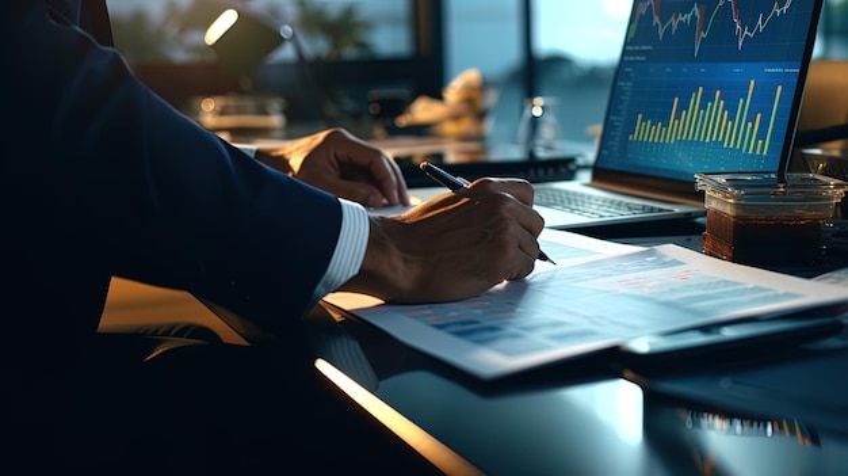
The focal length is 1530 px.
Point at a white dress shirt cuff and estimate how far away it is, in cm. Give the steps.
Pixel: (347, 248)
Opposite edges: (316, 301), (361, 205)
Apparent size = √((361 - 316)² + (301 - 205)²) = 106 px
Real size ≈ 7.3 cm
Depth = focal length · real size / apparent size = 1530 · 7.3 / 106 = 105.4 cm
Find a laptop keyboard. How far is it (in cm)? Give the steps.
Pixel: (589, 204)
Opposite edges: (535, 197), (671, 210)
Apparent size = √((671 - 535)² + (210 - 197)²) = 137 px
Real size ≈ 12.8 cm
Depth = focal length · real size / apparent size = 1530 · 12.8 / 137 = 142.9 cm
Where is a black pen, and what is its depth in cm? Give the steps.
Pixel: (458, 186)
Opposite edges: (424, 162), (556, 263)
Apparent size = √((556 - 424)² + (263 - 162)²) = 166 px
Real size ≈ 13.5 cm
Depth = focal length · real size / apparent size = 1530 · 13.5 / 166 = 124.4 cm
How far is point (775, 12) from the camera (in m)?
1.315
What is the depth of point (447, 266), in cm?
106.6
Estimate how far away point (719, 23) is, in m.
1.388
